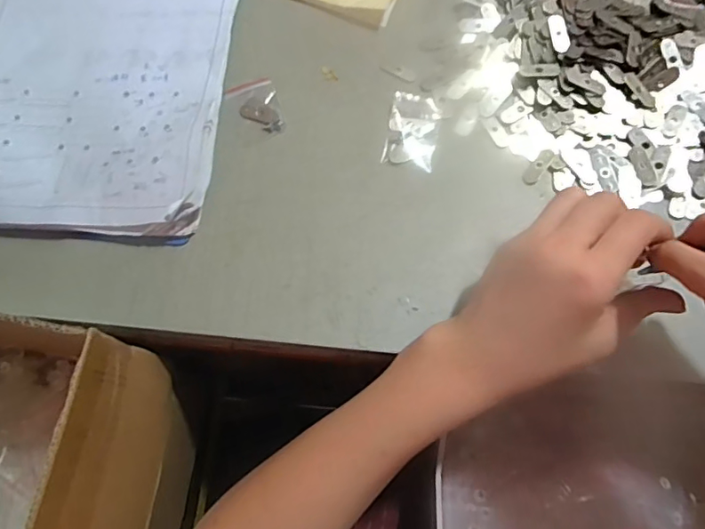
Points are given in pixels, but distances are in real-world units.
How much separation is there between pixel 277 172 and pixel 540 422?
1.003 feet

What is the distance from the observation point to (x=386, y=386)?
1.057ft

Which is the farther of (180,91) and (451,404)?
(180,91)

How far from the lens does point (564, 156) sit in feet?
1.264

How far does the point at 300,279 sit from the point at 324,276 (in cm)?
1.7

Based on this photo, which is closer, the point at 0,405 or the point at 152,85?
the point at 152,85

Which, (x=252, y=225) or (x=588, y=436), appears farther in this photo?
(x=588, y=436)

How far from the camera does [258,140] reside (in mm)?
400

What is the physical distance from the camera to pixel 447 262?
14.41 inches

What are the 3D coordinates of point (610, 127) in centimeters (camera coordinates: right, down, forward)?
(19.5, -10.4, 39.1)

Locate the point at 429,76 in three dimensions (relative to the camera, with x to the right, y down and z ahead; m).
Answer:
(0.063, -0.154, 0.421)

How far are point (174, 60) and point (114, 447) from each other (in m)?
0.289

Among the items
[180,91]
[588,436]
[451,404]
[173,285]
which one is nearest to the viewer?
[451,404]

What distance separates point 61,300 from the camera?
1.148 feet

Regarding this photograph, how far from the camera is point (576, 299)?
268 mm

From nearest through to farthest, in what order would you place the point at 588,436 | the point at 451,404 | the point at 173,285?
the point at 451,404, the point at 173,285, the point at 588,436

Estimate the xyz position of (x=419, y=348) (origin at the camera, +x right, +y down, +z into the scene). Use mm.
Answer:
(41, 52, 317)

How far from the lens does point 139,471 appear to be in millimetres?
355

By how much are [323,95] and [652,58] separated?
0.847 feet

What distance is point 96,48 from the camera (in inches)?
16.39

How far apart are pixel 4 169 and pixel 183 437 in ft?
0.821

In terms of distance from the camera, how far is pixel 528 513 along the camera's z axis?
0.422 metres

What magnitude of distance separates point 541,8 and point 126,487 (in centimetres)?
46.7
